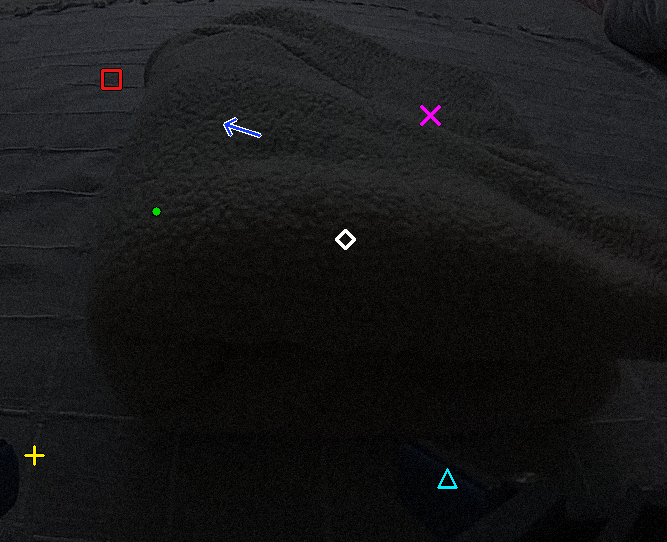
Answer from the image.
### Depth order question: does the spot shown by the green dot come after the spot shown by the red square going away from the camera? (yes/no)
no

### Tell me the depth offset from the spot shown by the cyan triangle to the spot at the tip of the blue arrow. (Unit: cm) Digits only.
13

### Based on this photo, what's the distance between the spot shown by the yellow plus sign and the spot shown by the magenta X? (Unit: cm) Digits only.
28

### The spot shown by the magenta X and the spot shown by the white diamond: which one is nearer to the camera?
spot shown by the white diamond

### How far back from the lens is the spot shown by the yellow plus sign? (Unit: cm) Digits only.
24

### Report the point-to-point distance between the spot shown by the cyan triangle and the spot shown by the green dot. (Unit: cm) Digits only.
14

